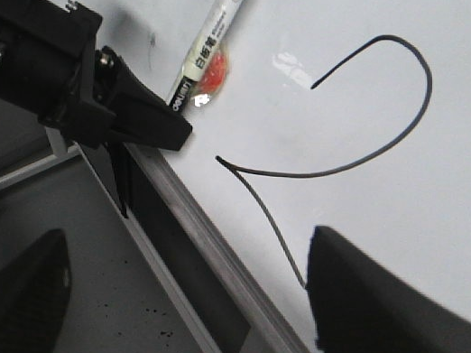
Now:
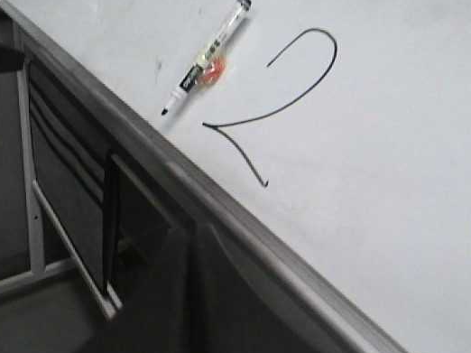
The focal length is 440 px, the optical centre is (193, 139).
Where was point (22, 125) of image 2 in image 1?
hidden
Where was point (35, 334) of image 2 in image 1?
[68, 212]
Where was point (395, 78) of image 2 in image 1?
out of view
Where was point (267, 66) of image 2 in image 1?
[312, 87]
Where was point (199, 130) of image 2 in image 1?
[212, 165]
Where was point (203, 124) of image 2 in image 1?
[217, 158]
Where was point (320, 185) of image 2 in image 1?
hidden
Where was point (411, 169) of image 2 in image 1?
out of view
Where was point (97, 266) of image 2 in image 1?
[114, 194]
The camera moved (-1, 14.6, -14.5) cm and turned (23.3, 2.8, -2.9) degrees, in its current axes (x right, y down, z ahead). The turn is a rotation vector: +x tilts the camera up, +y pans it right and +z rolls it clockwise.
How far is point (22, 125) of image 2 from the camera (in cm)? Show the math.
Match in image 1: hidden, so can't triangulate
Depth by eye ≈ 105.9 cm
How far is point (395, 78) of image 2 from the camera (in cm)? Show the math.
Match in image 1: out of view, so can't triangulate
Depth by eye ≈ 32.5 cm
